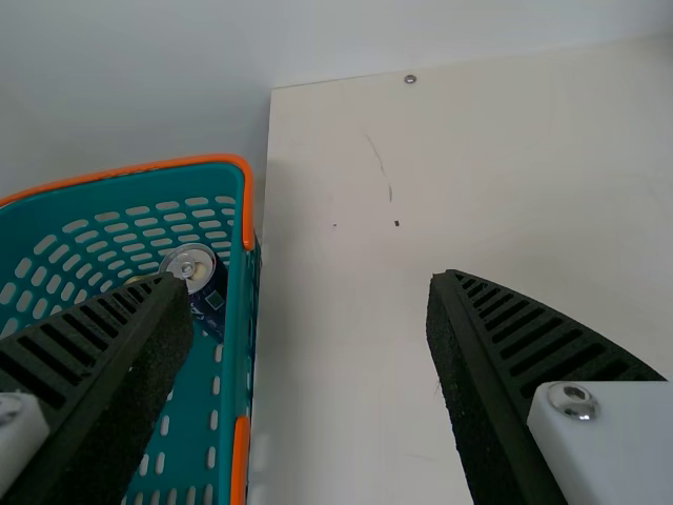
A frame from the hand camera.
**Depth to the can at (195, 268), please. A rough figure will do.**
About 373 mm.

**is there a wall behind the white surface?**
yes, there's a pale wall behind it.

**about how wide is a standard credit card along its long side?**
it's about 8.6 centimetres along its long side.

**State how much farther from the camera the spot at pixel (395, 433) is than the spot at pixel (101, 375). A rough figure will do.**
About 212 mm.

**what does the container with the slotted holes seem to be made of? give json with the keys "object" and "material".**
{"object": "container with slotted holes", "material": "plastic"}

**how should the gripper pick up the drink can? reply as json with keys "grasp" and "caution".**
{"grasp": "reach in from above and close the fingers around the sides of the can", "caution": "squeeze gently so it doesn't dent, and keep it upright in case there's liquid inside"}

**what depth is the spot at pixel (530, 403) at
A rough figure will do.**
About 74 mm.

